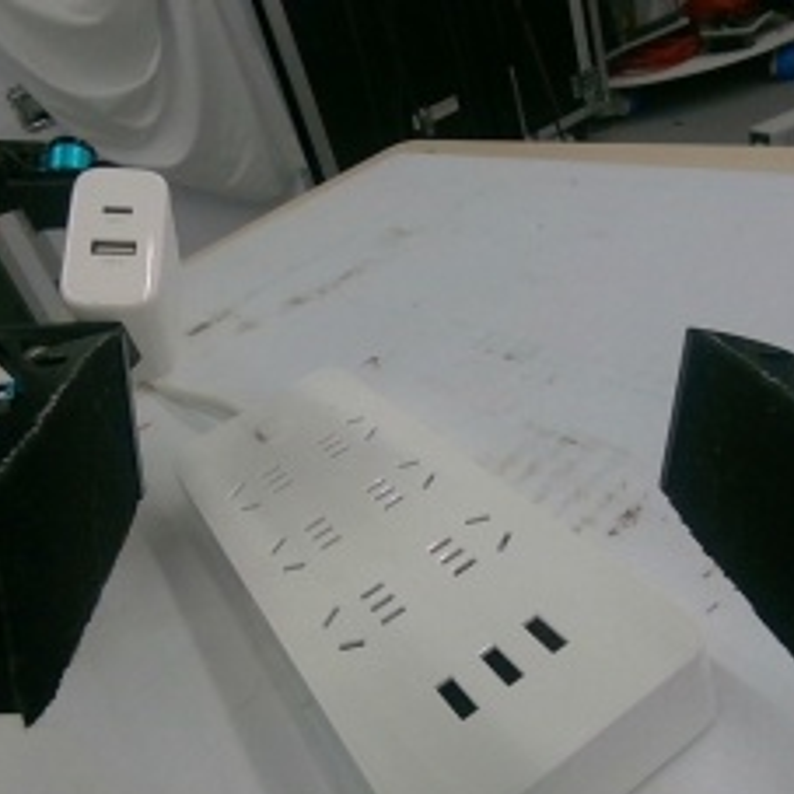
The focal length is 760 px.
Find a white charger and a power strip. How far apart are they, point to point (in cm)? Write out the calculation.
White charger: at (117, 267), depth ≈ 21.0 cm
Power strip: at (498, 666), depth ≈ 19.0 cm
Difference across the image ≈ 14.5 cm
Depth difference = 21.0 − 19.0 = 2.0 cm
Distance = √(difference across the image² + depth difference²) = √(14.5² + 2.0²) = 14.6 cm
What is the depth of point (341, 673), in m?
0.20
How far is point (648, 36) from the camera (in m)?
2.62
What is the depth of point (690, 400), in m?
0.11
